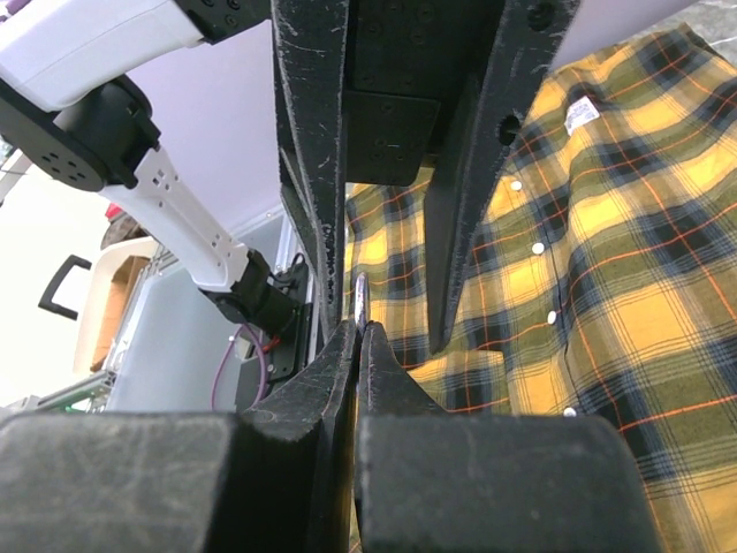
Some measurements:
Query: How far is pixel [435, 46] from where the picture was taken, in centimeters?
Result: 14.7 cm
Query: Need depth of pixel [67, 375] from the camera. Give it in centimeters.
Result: 119.0 cm
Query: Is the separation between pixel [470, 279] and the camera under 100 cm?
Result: yes
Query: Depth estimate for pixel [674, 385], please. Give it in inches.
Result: 12.6 in
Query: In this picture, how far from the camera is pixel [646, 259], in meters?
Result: 0.379 m
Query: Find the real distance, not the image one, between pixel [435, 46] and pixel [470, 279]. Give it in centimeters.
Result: 40.6 cm
